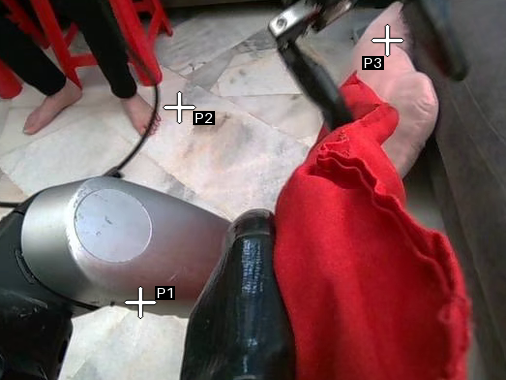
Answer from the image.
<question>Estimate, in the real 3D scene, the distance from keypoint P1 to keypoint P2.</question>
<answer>~106.6 cm</answer>
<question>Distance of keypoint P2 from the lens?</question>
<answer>~127.4 cm</answer>
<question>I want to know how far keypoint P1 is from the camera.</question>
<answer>~27.9 cm</answer>
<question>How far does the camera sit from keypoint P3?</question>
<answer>~92.4 cm</answer>
